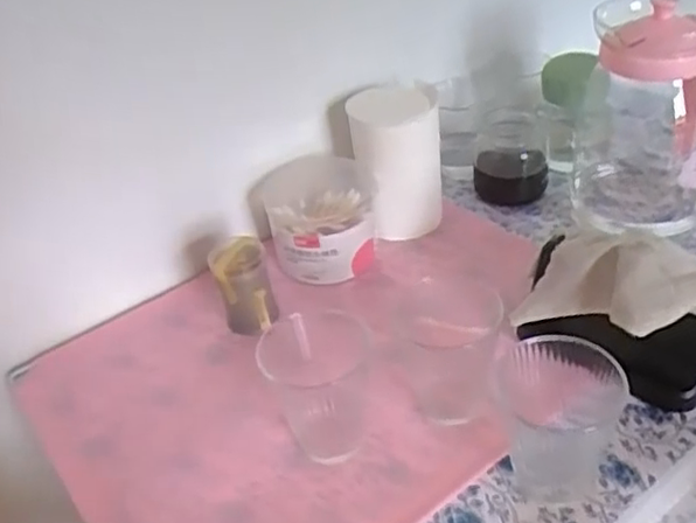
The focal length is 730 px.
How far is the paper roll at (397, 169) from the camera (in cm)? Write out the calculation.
Endpoints: (387, 86), (413, 238)
Actual span ≈ 14.6 cm
Span in pixels = √((413 − 387)² + (238 − 86)²) = 154 px
Distance = focal length × actual span / span in pixels = 730 × 14.6 / 154 = 69.2 cm
